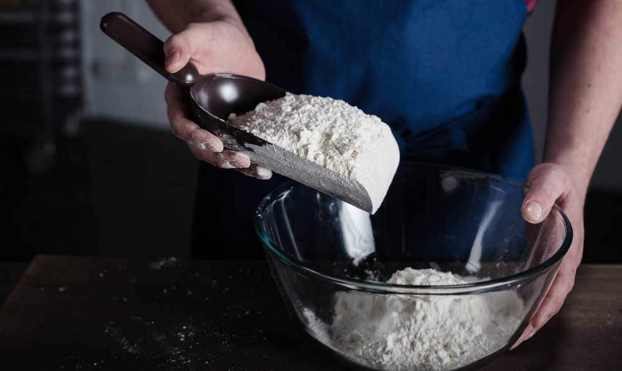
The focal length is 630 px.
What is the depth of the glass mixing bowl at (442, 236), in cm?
68.3
